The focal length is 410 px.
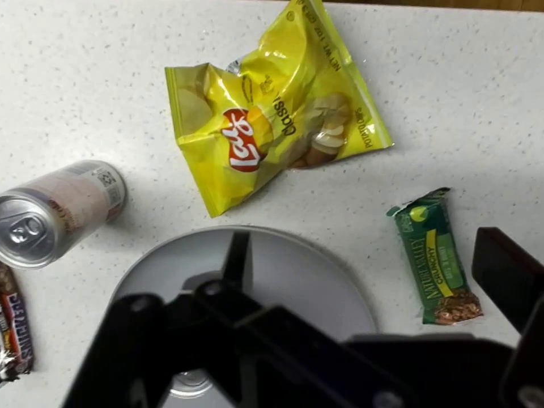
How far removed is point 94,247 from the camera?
39.8 cm

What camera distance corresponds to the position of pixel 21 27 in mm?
341

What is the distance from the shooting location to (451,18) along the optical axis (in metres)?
0.314

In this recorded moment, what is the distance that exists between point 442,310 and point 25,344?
1.328ft

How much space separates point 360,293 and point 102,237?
249mm

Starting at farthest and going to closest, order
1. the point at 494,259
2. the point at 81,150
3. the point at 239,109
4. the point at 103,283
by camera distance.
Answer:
the point at 103,283 → the point at 81,150 → the point at 239,109 → the point at 494,259

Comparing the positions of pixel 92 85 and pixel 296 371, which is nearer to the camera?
pixel 296 371

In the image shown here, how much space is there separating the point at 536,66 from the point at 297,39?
0.195 m

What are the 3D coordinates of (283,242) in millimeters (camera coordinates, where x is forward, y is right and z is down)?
(369, 10, 34)

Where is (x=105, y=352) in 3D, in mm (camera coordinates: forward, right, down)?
(90, -35, 32)

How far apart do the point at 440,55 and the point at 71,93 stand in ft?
1.003

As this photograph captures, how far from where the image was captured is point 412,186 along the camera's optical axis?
35.6cm

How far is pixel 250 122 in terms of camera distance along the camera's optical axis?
0.290 meters

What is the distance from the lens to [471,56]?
12.62 inches

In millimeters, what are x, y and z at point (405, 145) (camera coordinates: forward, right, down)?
(345, 113, -50)

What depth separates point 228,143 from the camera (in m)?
0.316

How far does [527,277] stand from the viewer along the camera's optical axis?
120mm

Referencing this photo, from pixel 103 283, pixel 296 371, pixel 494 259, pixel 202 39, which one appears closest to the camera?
pixel 296 371

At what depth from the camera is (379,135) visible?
0.316m

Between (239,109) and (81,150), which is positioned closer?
(239,109)

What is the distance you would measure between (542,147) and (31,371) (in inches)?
21.25

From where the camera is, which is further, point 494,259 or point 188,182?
point 188,182

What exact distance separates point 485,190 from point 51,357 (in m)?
0.456
